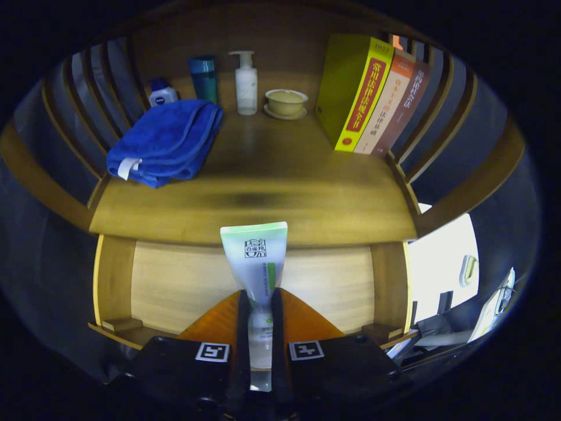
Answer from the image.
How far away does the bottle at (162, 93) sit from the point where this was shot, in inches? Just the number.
10.6
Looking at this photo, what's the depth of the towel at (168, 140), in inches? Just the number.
9.1
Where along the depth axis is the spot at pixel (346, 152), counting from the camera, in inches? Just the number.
13.0
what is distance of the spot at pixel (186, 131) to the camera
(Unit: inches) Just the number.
9.5
